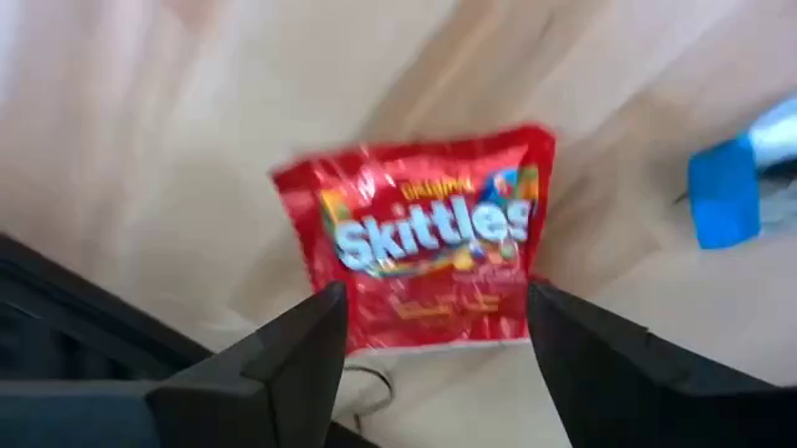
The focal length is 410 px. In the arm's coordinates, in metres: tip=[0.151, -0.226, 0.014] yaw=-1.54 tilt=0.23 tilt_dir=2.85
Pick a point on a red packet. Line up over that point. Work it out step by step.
Red packet: at (416, 213)
Where the gripper would land: (439, 277)
Error right in the image ≈ -0.007 m
Error up in the image ≈ 0.020 m
Image right, in the arm's axes = (cos(yaw), sin(yaw)) = (cos(-1.54), sin(-1.54)) = (0.031, -1.000)
Image up, in the arm's axes = (-sin(yaw), cos(yaw)) = (1.000, 0.031)
Move = error right · image right + error up · image up = -0.007 · (0.031, -1.000) + 0.020 · (1.000, 0.031) = (0.020, 0.008) m
Target = tip + move = (0.151, -0.226) + (0.020, 0.008) = (0.171, -0.218) m
Distance to move = √(0.020² + 0.008²) = 0.022 m
Lined up already (within 0.02 m)? 0.022 ≥ 0.02, so no
